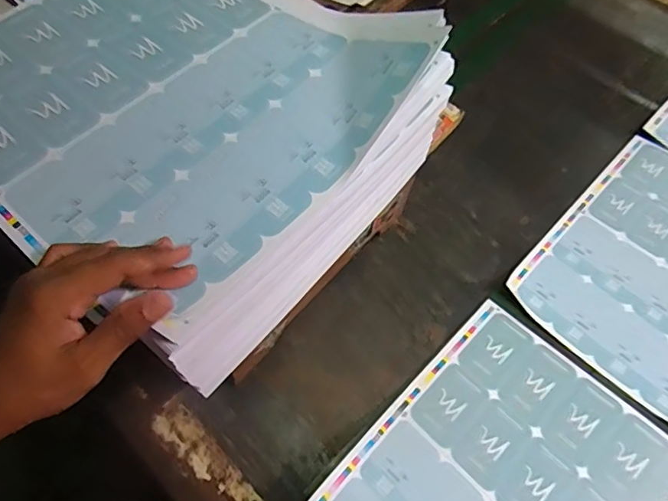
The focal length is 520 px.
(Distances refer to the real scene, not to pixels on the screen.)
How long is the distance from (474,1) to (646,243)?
1.721ft

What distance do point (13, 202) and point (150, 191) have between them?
0.357 ft

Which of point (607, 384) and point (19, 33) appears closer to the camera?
point (19, 33)

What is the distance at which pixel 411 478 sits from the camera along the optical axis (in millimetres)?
554

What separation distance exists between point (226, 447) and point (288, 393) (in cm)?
9.3

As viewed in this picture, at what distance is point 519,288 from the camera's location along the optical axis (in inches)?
27.94

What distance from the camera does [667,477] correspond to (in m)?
0.619

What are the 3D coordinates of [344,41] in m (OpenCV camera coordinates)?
(0.008, -0.200, 0.493)

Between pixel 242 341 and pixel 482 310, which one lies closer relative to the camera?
pixel 242 341

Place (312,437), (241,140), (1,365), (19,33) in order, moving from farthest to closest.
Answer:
(312,437) → (19,33) → (241,140) → (1,365)

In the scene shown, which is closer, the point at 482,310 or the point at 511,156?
the point at 482,310

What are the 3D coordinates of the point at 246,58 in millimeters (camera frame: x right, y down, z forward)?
(-85, -183, 478)

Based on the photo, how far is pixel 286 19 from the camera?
513 millimetres

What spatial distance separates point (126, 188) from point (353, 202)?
0.202 m

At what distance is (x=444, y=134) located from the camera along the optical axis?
67.1 cm

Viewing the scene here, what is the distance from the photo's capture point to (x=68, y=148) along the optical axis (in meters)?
0.402

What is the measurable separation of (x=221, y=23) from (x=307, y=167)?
209 mm

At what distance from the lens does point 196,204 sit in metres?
0.381

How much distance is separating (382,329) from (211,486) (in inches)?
10.56

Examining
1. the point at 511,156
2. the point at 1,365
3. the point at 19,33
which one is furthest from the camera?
the point at 511,156

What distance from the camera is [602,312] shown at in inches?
27.82

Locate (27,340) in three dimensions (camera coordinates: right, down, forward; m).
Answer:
(-0.171, 0.050, 0.267)

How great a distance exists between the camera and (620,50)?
98.7 centimetres
